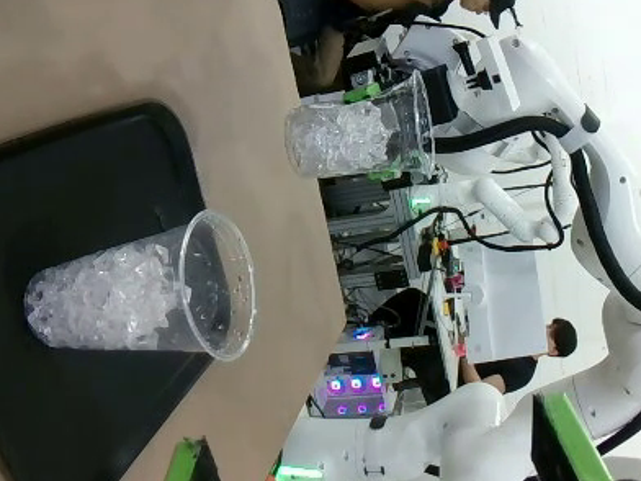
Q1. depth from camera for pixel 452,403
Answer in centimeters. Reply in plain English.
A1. In this image, the depth of pixel 452,403 is roughly 96.5 cm.

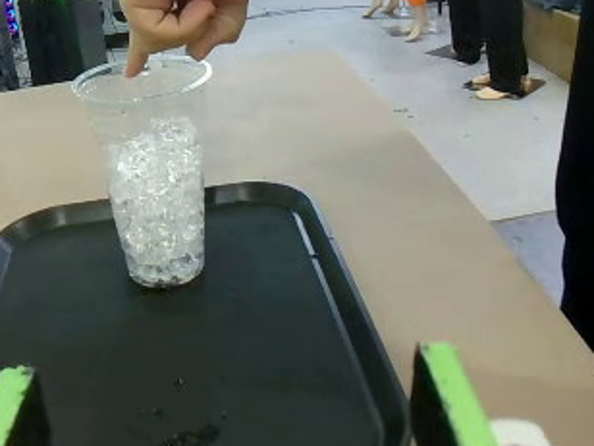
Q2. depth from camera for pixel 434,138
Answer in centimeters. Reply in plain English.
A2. In this image, the depth of pixel 434,138 is roughly 301.1 cm.

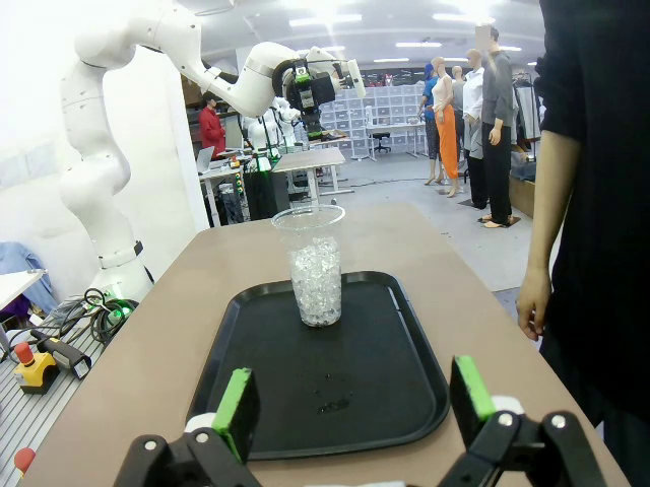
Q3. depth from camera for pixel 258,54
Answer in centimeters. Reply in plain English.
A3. In this image, the depth of pixel 258,54 is roughly 72.0 cm.

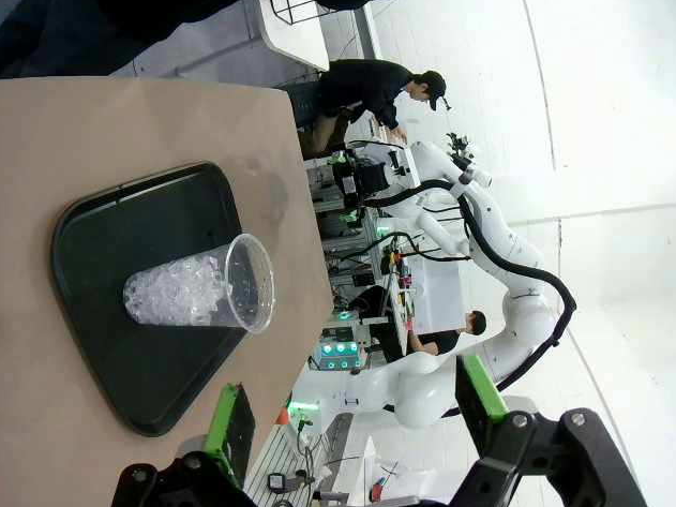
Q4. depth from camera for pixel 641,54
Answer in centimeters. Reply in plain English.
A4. In this image, the depth of pixel 641,54 is roughly 275.3 cm.

